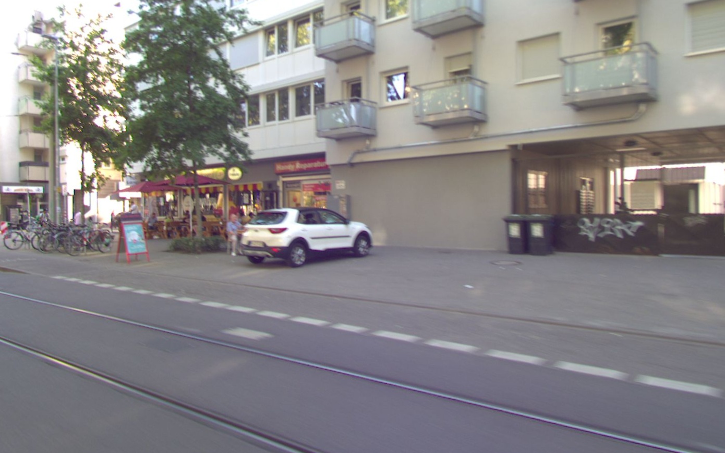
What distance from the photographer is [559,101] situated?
46.9 ft

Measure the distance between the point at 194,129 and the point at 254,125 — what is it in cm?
550

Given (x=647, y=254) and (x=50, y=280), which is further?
(x=647, y=254)

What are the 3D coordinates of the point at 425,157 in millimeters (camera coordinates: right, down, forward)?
(2016, -2150, 16942)

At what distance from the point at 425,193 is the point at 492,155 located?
7.96 feet

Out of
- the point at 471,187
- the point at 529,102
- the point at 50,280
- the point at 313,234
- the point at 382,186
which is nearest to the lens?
the point at 50,280

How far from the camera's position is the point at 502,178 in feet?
51.0

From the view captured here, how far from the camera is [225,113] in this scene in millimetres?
16552

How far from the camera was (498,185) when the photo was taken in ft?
51.2

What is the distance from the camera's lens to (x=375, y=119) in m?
17.7

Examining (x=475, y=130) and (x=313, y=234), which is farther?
(x=475, y=130)

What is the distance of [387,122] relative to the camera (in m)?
17.5

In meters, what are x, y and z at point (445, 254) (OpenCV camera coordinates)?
(2.36, 0.79, 15.37)

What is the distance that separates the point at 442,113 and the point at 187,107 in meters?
8.84

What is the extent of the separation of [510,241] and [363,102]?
6.89m

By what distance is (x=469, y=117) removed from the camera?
14733 millimetres

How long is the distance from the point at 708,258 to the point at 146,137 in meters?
15.8

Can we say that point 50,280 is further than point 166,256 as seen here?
No

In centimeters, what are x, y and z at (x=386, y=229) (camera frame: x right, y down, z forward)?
(79, 9, 1800)

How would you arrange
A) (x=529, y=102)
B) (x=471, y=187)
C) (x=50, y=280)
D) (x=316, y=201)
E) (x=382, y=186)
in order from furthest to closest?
(x=316, y=201), (x=382, y=186), (x=471, y=187), (x=529, y=102), (x=50, y=280)

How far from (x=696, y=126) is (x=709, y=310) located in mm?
6476

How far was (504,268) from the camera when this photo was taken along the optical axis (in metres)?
12.4

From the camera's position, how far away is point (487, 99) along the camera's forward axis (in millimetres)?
15443
